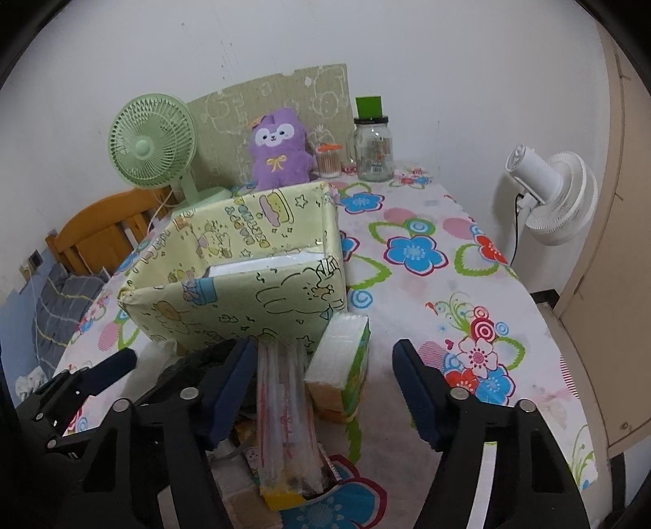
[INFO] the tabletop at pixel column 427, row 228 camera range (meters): 0.34
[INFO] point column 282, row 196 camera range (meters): 0.27
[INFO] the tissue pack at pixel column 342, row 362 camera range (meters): 0.13
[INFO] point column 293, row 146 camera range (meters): 0.49
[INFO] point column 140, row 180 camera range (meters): 0.40
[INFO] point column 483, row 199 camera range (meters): 0.64
